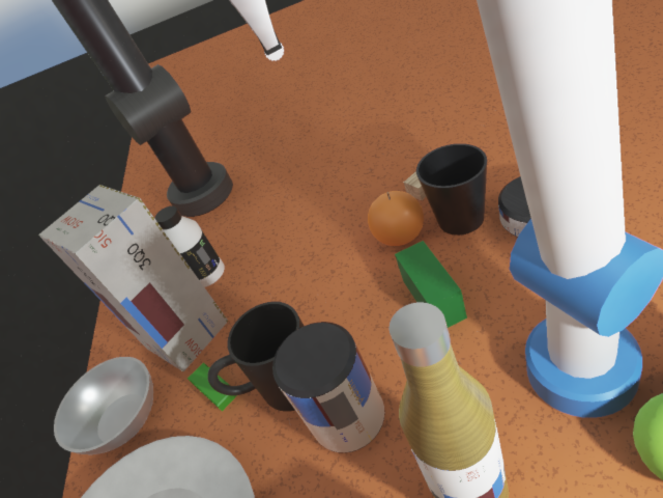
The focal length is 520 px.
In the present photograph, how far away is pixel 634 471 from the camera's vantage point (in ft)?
1.33

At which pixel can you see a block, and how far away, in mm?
(431, 282), 535 mm

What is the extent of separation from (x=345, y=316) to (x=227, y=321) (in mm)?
154

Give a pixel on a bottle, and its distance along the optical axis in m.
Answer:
(445, 410), 0.304 m

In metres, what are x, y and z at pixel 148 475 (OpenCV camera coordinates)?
(-0.182, 0.225, 0.521)

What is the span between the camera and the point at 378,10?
47.46 inches

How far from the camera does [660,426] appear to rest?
1.205 ft

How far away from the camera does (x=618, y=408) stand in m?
0.43

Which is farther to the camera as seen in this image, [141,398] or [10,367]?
[10,367]

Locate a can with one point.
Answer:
(329, 386)

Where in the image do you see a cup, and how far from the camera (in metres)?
(459, 199), 0.584 metres

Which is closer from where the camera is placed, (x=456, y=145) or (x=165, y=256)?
(x=165, y=256)

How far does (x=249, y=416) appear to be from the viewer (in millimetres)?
546

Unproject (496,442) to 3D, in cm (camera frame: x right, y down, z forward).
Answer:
(10.9, 12.8, 34.7)

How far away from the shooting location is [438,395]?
29.7 centimetres

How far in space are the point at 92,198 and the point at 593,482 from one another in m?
0.53

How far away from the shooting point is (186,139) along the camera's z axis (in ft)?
2.58

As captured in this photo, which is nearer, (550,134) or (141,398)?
(550,134)

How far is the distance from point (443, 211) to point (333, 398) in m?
0.28

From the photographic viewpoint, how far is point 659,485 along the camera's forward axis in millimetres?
393

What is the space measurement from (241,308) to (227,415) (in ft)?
0.48
